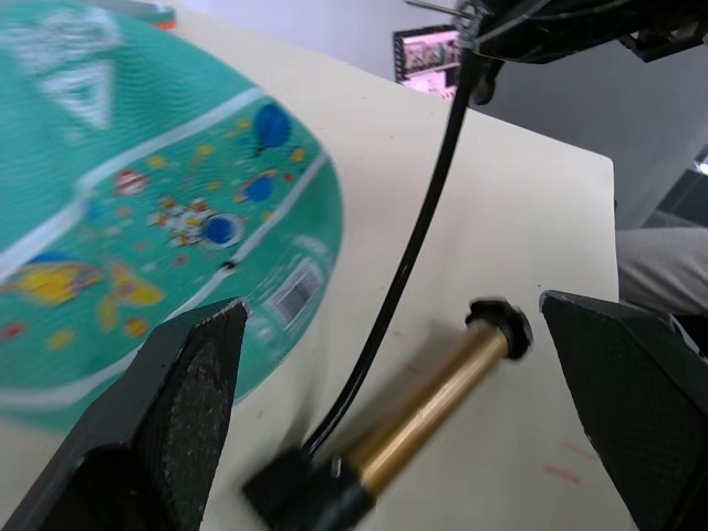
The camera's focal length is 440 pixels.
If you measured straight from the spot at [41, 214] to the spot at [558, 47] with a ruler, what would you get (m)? about 0.188 m
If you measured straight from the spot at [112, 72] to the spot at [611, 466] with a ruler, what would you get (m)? about 0.204 m
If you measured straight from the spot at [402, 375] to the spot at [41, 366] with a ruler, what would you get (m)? about 0.186 m
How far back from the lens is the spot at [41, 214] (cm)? about 15.0 cm
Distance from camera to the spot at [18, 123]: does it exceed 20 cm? no
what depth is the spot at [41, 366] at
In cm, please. about 12.8 cm
